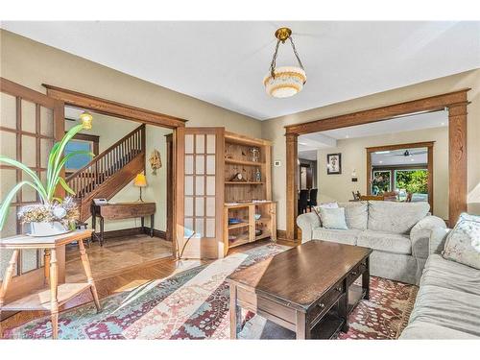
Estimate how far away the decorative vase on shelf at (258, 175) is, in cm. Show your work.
Edge pixels: (258, 168), (258, 182)
Physical size: about 28.4 cm
Size in the image = 182 - 168 = 14 px
Focal length: about 230 px
Depth = focal length * physical size / size in the image = 230 * 28.4 / 14 = 466.6 cm
